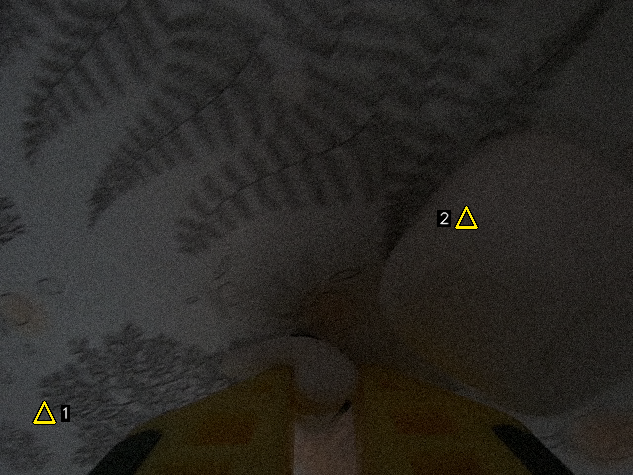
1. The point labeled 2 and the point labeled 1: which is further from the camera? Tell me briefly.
The point labeled 1.
